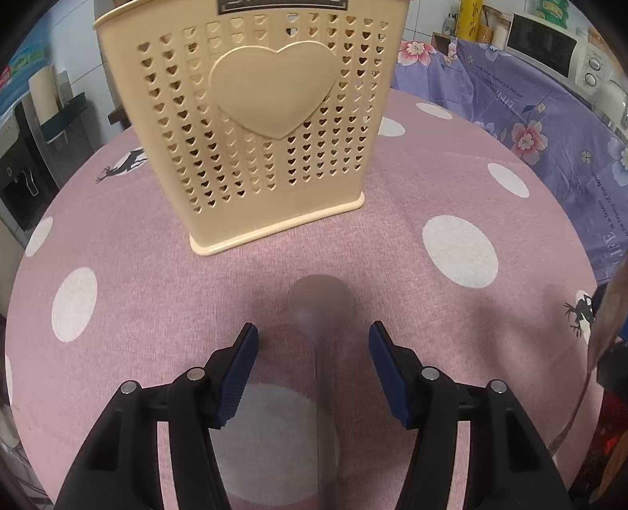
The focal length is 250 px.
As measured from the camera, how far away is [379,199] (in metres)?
0.189

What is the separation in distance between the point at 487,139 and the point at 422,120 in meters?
0.130

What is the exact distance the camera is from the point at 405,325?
129 mm

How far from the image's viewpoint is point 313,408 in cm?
10.2

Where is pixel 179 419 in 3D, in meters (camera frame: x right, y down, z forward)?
(-0.038, 0.045, 0.049)

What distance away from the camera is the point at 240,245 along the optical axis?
15.9 centimetres

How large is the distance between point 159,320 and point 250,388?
0.071 m

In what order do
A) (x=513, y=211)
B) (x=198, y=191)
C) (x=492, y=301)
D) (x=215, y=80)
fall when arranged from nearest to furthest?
1. (x=215, y=80)
2. (x=198, y=191)
3. (x=492, y=301)
4. (x=513, y=211)

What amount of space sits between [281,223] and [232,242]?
0.117 feet

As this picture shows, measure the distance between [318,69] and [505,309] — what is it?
187mm

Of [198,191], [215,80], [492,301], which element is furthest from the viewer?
[492,301]

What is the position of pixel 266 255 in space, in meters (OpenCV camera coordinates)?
(-0.030, 0.001, 0.154)

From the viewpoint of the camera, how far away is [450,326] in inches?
5.02

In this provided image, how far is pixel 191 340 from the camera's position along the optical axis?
12.0 cm

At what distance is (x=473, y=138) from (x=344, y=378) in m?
0.392

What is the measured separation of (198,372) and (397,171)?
22.2 centimetres

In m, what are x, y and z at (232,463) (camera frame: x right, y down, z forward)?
(-0.040, 0.102, 0.082)

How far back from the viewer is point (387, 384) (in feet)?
0.269

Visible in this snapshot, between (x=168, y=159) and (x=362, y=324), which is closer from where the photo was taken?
(x=168, y=159)

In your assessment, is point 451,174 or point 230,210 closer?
point 230,210

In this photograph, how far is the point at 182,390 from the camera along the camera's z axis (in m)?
0.061

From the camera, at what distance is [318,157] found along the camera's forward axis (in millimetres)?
132
